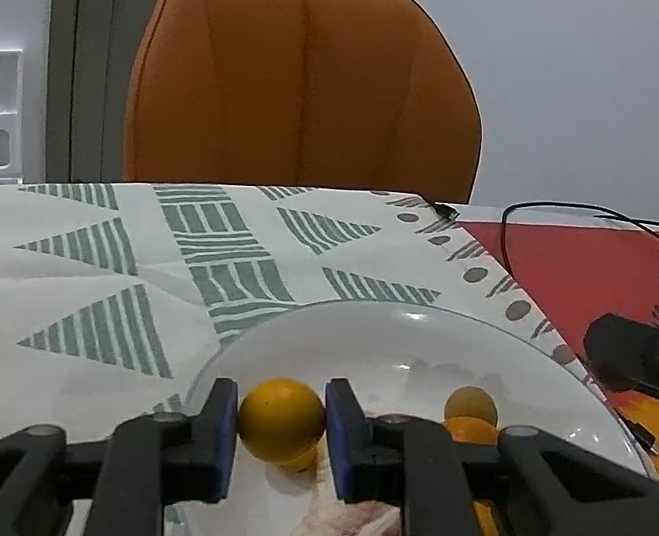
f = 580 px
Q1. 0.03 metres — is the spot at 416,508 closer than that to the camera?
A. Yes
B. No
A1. B. No

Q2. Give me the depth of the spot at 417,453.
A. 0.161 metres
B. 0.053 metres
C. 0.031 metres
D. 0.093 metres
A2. D. 0.093 metres

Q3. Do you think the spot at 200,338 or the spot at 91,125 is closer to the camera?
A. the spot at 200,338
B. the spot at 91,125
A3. A. the spot at 200,338

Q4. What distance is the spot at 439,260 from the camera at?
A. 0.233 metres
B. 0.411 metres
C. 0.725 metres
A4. B. 0.411 metres

